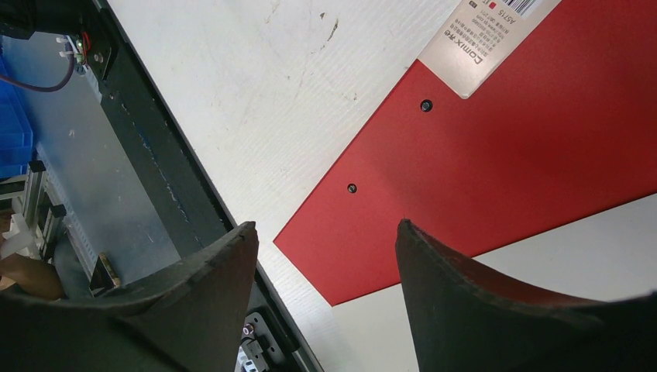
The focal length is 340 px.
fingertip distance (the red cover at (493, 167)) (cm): 12.3
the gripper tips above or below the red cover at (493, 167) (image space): below
